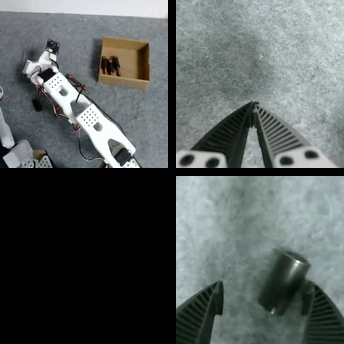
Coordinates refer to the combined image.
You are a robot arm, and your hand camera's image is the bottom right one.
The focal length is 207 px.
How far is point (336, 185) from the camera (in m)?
0.108
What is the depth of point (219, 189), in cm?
15.5
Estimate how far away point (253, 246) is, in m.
0.134
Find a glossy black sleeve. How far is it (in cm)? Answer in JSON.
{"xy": [285, 281], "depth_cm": 11.2}
